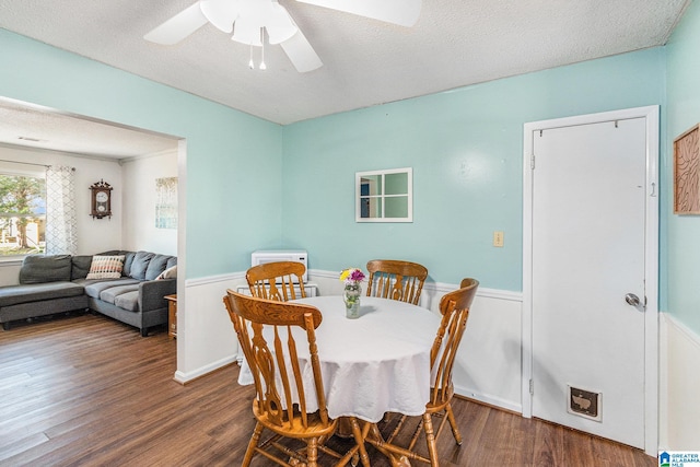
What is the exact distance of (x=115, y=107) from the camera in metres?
2.26

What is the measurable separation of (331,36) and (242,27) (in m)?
0.59

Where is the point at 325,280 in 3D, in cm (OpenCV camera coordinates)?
(-25, 47, 324)

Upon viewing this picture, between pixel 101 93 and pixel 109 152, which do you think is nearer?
pixel 101 93

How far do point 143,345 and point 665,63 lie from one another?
16.2 ft

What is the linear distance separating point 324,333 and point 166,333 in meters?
3.24

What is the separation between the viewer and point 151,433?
202cm

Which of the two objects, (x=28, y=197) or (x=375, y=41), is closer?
(x=375, y=41)

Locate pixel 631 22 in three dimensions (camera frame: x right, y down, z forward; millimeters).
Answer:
(1469, -1101, 1676)

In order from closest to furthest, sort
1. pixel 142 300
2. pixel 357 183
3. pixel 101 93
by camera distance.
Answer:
pixel 101 93 < pixel 357 183 < pixel 142 300

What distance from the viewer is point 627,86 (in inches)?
77.1

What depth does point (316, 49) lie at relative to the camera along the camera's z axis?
6.53 ft

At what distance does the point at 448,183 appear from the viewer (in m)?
2.55

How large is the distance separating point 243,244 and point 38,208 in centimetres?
433

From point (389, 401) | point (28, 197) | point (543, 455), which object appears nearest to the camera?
point (389, 401)

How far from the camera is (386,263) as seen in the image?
2.67 metres

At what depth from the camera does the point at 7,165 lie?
15.4 ft

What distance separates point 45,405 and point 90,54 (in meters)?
2.48

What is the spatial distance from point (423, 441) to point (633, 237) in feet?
5.79

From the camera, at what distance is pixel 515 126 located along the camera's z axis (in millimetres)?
2291

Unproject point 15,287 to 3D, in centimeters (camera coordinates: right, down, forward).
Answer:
(-450, 72, 433)

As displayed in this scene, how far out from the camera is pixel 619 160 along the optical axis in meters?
1.96

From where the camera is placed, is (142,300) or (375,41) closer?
(375,41)
